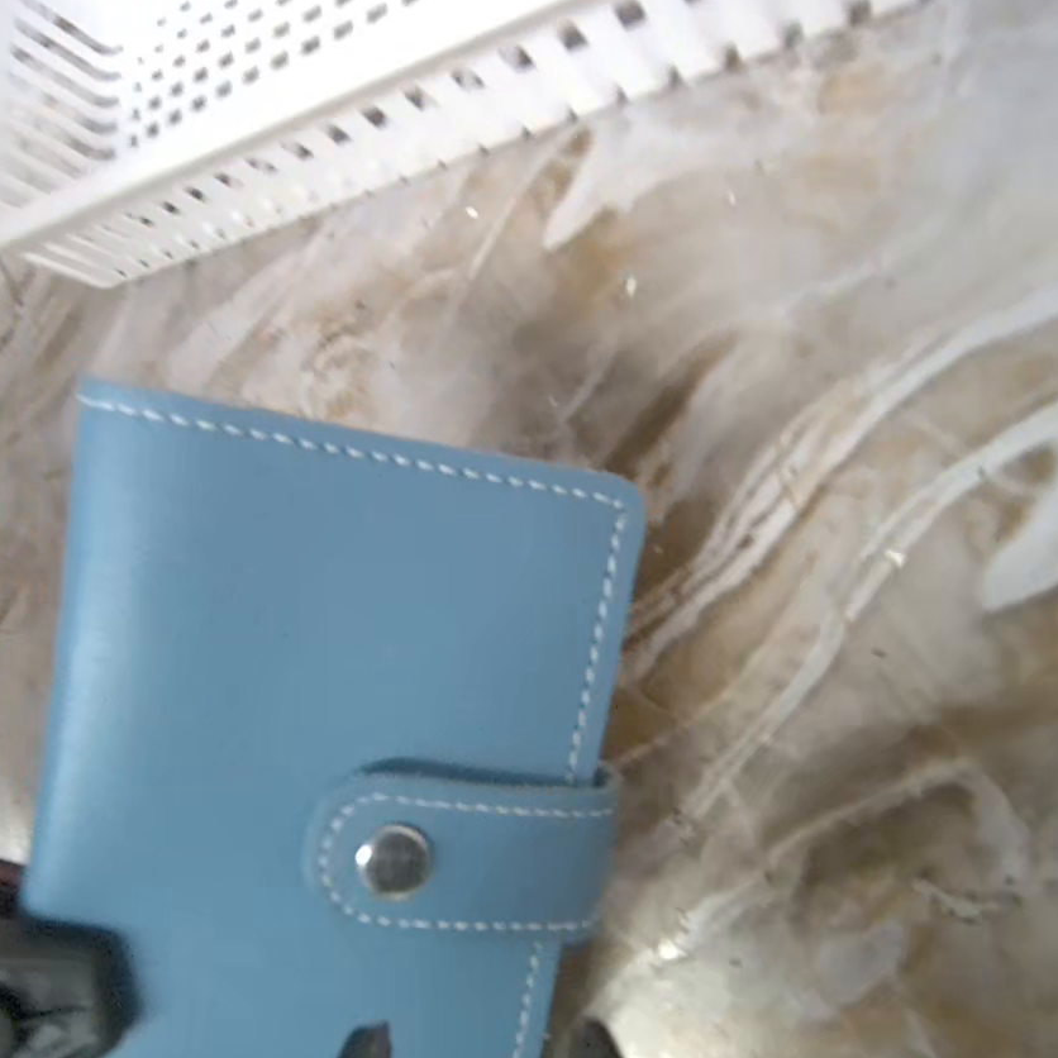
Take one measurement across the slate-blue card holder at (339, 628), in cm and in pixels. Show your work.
True span ≈ 7.6 cm
Edge pixels: (43, 770), (612, 837)
Span in the image = √((612 − 43)² + (837 − 770)²) = 573 px
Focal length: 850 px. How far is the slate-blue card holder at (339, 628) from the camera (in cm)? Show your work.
Distance = focal length × true span ÷ span in the image = 850 × 7.6 ÷ 573 = 11.3 cm
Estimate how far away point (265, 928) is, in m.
0.117
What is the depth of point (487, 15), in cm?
11.9
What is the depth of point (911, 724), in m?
0.118
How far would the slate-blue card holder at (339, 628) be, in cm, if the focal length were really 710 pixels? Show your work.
Distance = focal length × true span ÷ span in the image = 710 × 7.6 ÷ 573 = 9.4 cm
